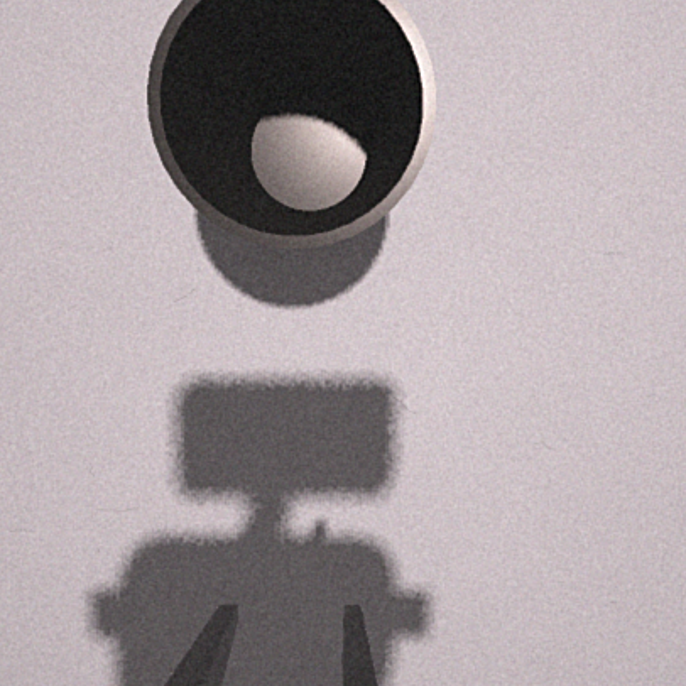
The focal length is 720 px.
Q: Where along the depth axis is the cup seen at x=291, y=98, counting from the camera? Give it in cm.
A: approx. 25.9 cm
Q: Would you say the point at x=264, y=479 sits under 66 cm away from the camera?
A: yes
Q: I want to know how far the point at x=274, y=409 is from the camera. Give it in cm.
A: approx. 27.9 cm
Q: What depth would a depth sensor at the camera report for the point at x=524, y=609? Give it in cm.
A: approx. 29.1 cm
